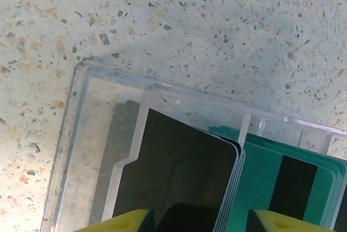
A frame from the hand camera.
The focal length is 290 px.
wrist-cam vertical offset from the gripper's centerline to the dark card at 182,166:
Up: 0.6 inches
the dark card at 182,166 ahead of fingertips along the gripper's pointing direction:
0.4 inches
